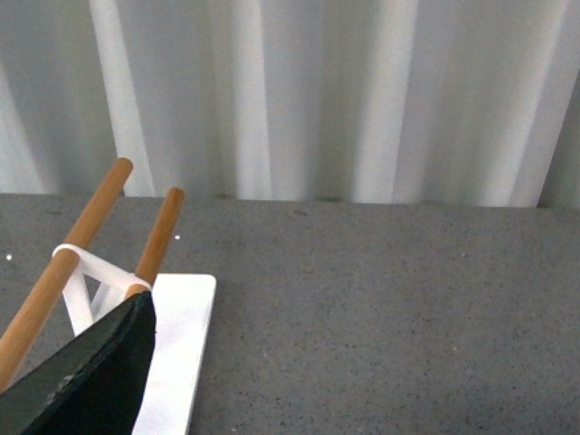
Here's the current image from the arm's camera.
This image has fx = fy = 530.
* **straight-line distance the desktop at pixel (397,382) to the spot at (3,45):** 516 mm
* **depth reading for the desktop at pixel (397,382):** 427 mm
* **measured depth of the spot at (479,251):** 579 mm
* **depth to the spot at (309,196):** 683 mm
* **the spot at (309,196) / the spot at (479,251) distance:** 221 mm
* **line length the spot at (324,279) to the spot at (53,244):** 295 mm
